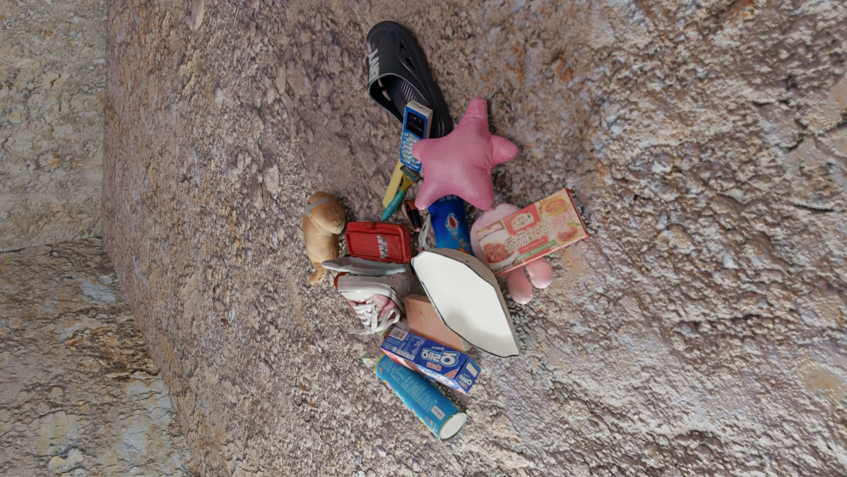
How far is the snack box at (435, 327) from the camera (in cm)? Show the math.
Edges: (409, 294), (463, 352)
Real span across the line of sight ≈ 14.9 cm
Apparent span = √((463 − 409)² + (352 − 294)²) = 79 px
Focal length ≈ 610 px
Depth = focal length × real span / apparent span = 610 × 14.9 / 79 = 115.1 cm
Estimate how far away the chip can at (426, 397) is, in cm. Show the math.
Edges: (379, 358), (458, 432)
Real span across the line of sight ≈ 21.6 cm
Apparent span = √((458 − 379)² + (432 − 358)²) = 108 px
Depth = focal length × real span / apparent span = 610 × 21.6 / 108 = 122.0 cm
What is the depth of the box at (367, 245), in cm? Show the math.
Edges: (321, 263), (407, 265)
Real span across the line of sight ≈ 16.6 cm
Apparent span = √((407 − 321)² + (265 − 263)²) = 86 px
Depth = focal length × real span / apparent span = 610 × 16.6 / 86 = 117.7 cm
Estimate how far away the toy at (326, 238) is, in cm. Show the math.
Edges: (329, 193), (313, 285)
Real span across the line of sight ≈ 21.4 cm
Apparent span = √((329 − 313)² + (285 − 193)²) = 93 px
Depth = focal length × real span / apparent span = 610 × 21.4 / 93 = 140.4 cm
